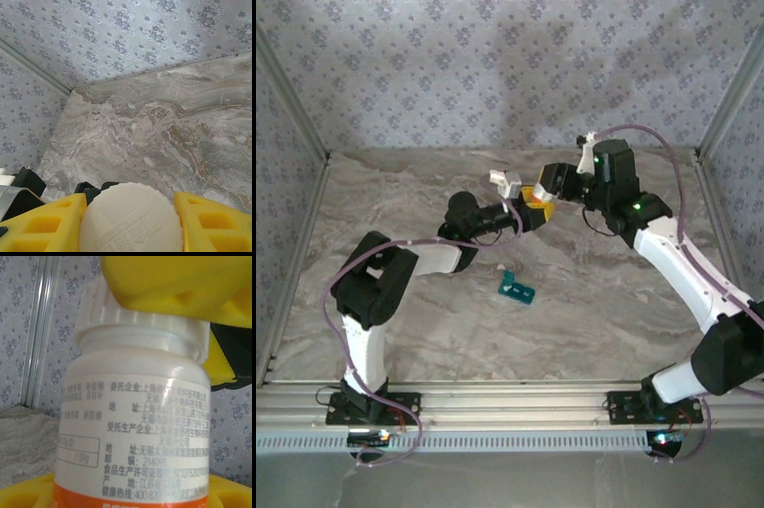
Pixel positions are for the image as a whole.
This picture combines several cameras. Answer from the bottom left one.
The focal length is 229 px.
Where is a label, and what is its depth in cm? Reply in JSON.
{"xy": [136, 448], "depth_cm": 5.2}
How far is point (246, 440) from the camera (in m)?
0.60
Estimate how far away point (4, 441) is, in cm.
48.4
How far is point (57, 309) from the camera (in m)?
0.64
